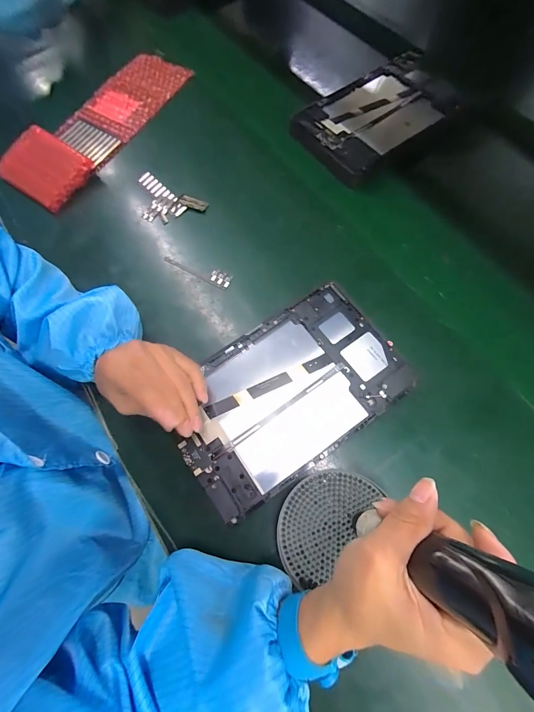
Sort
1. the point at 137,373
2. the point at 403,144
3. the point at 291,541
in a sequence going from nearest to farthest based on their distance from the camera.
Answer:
the point at 137,373
the point at 291,541
the point at 403,144

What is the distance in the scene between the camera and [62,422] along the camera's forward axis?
32.3cm

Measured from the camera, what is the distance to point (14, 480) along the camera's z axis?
0.743 ft

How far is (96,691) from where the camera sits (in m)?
0.207

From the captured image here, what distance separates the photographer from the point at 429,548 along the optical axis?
16.9 centimetres

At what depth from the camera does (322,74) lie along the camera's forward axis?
0.597 m

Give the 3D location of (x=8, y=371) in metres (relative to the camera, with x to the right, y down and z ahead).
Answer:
(-0.229, 0.015, 0.270)

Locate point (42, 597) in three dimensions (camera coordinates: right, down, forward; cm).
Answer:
(-17.9, 19.3, 23.7)

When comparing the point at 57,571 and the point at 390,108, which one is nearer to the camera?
the point at 57,571

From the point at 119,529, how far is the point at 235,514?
0.508ft

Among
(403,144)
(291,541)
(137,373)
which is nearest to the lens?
(137,373)

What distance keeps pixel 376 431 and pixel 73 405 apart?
12.86 inches

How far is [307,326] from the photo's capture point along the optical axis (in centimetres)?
33.9

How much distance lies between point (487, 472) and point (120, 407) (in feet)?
1.165

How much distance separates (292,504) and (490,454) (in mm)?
203

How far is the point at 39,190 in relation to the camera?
0.448m

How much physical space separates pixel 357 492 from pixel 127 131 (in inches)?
24.15

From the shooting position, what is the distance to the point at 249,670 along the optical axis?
181mm

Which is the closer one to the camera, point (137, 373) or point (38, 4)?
point (137, 373)

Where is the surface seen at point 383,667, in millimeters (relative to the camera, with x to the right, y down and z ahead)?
(108, 290, 273)

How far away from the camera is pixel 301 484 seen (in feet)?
0.987

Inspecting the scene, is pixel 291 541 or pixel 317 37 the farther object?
pixel 317 37

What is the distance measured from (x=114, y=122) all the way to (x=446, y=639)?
71.6cm
